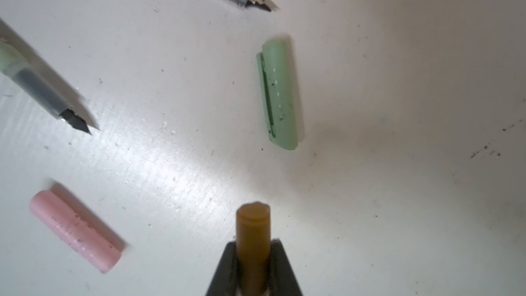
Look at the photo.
how long is the thing, the pink cap near (48, 207)
(in inches) Answer in JSON.
Answer: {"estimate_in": 2}
How far is the pink cap near (48, 207) from me, looking through this camera? (in inches) Answer in JSON.
Answer: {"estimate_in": 5}
Am I right that the green cap near (272, 58) is wider than 1.1 inches? Answer in JSON.
Answer: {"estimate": false}
